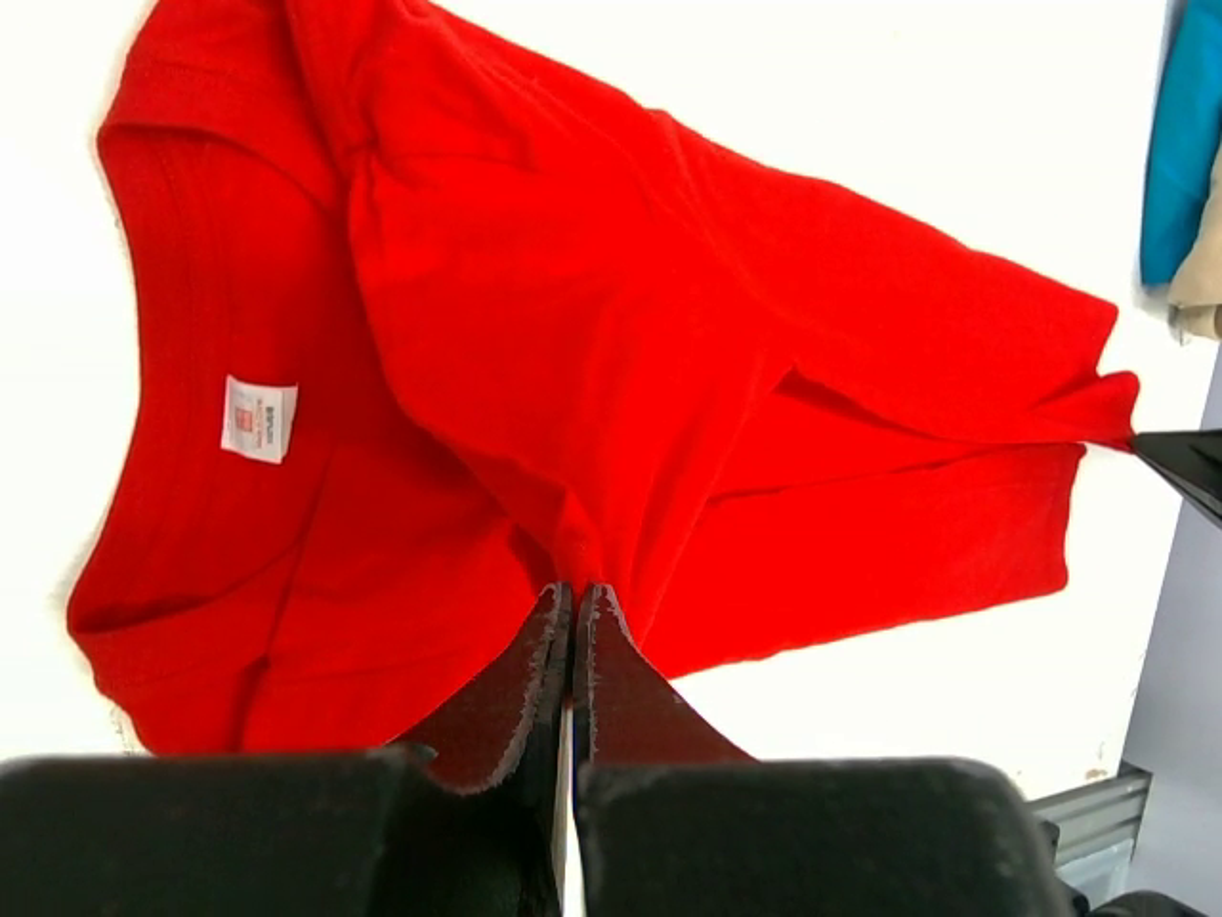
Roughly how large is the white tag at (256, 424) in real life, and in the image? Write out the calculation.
Physical size ≈ 2.5 cm
Opposite edges: (251, 458), (262, 386)
Size in the image = √((262 - 251)² + (458 - 386)²) = 73 px
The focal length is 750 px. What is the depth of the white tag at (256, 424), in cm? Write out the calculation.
Distance = focal length × physical size / size in the image = 750 × 2.5 / 73 = 25.7 cm
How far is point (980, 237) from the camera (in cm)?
46.6
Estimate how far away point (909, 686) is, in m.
0.502
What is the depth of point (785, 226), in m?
0.363
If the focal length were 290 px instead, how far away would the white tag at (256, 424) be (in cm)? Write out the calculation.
Distance = focal length × physical size / size in the image = 290 × 2.5 / 73 = 9.9 cm
